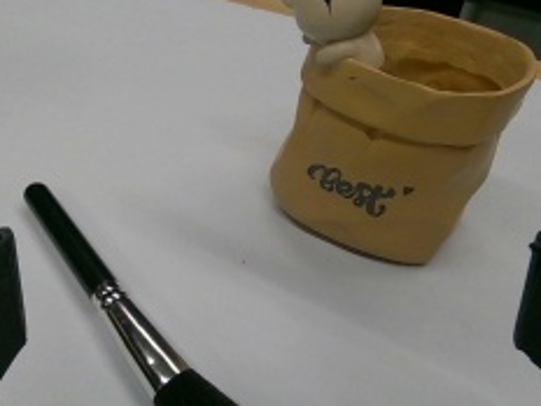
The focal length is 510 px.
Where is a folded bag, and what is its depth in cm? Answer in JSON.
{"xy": [399, 145], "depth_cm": 16.8}
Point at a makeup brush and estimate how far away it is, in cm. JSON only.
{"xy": [136, 337], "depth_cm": 16.3}
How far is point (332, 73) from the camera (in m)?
0.170
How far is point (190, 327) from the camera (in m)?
0.179
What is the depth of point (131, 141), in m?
0.267
